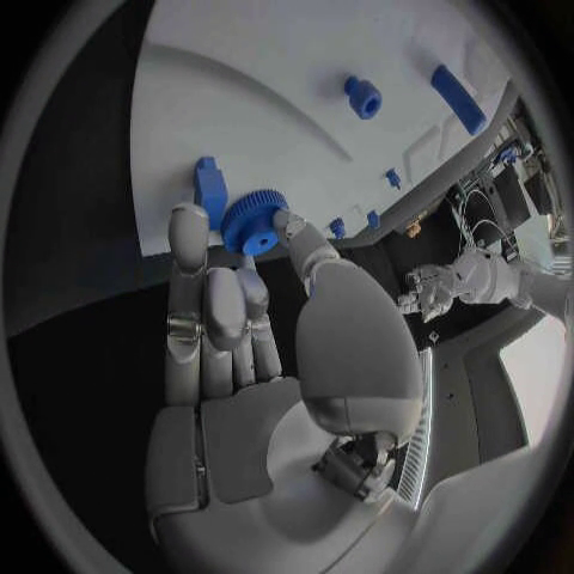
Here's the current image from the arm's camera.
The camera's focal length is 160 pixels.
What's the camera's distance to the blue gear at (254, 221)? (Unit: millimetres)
117
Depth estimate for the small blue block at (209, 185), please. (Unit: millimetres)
61
